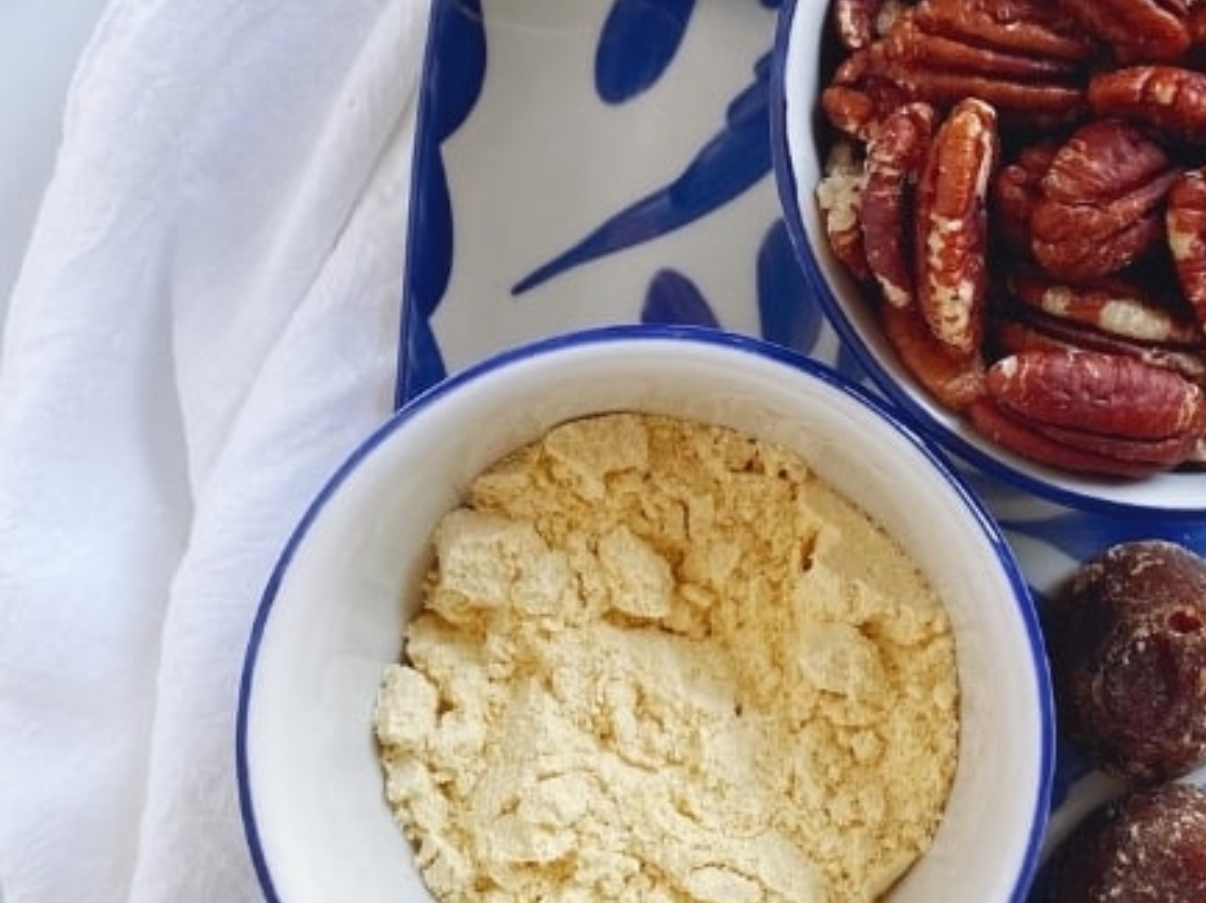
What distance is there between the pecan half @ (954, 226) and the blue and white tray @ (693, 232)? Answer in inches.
About 3.2 in

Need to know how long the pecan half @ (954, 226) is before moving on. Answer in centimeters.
About 3.4 cm

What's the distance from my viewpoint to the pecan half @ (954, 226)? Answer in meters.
About 0.512 m

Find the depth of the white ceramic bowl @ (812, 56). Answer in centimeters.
About 53.4 cm

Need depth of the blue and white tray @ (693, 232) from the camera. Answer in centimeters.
About 58.3 cm

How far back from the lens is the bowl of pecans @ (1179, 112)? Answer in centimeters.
About 51.3 cm

